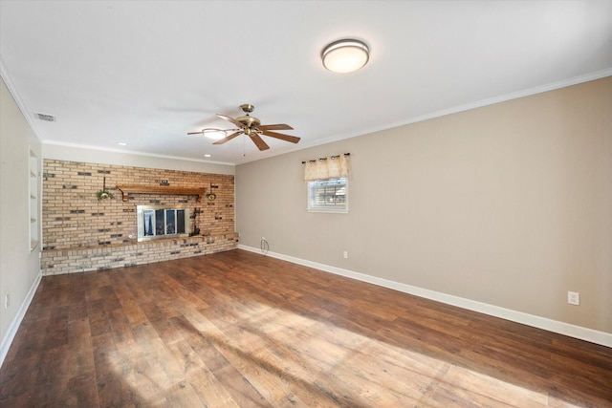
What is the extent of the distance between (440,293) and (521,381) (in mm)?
1434

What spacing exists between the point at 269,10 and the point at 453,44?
1.37 m

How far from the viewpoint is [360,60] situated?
191cm

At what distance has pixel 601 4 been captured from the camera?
149 cm

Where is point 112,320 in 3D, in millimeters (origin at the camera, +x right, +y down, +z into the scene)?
(-2133, 1285, 2715)

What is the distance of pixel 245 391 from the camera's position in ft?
5.61

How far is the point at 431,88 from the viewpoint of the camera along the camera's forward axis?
2551 mm

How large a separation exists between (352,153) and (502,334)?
3.01 meters

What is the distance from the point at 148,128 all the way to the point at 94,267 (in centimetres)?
307

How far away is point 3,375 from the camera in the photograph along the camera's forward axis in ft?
6.03

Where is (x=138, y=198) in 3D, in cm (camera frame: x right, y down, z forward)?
(-369, -13, 542)

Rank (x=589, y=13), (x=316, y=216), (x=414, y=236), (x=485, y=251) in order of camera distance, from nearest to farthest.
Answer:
(x=589, y=13)
(x=485, y=251)
(x=414, y=236)
(x=316, y=216)

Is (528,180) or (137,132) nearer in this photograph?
(528,180)

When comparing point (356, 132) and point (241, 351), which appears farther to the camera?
point (356, 132)

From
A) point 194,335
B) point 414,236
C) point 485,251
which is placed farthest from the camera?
point 414,236

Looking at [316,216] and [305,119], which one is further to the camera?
[316,216]

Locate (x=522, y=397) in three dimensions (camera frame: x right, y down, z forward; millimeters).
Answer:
(1468, 1309, 1670)

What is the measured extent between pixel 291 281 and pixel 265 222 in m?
2.26

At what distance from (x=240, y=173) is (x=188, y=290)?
3852 mm

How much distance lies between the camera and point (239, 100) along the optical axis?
2785 mm

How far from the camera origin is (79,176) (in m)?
4.78

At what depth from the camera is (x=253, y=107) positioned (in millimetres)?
2961

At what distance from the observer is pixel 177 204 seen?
5988mm
